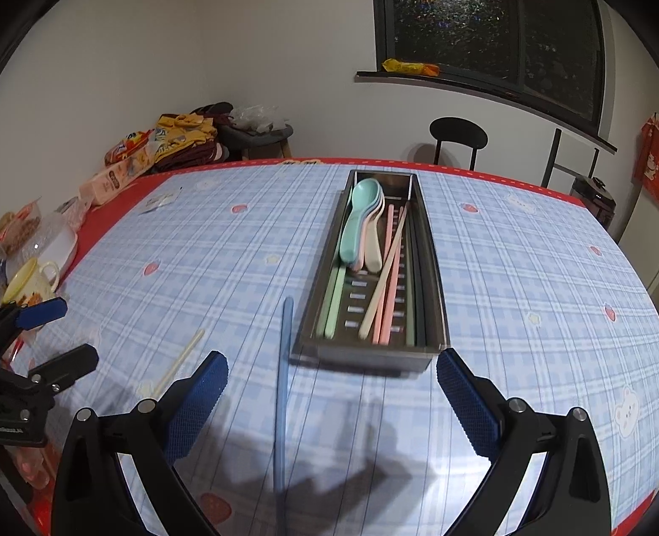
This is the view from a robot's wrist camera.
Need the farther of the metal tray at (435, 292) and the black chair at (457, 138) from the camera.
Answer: the black chair
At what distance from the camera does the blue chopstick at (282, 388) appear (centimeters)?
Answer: 17.1 centimeters
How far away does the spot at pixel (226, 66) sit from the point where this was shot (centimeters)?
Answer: 93.3 centimeters
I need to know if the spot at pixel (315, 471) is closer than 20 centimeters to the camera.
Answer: yes
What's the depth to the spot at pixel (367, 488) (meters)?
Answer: 0.117 meters
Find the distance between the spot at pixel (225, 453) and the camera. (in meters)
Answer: 0.135 meters
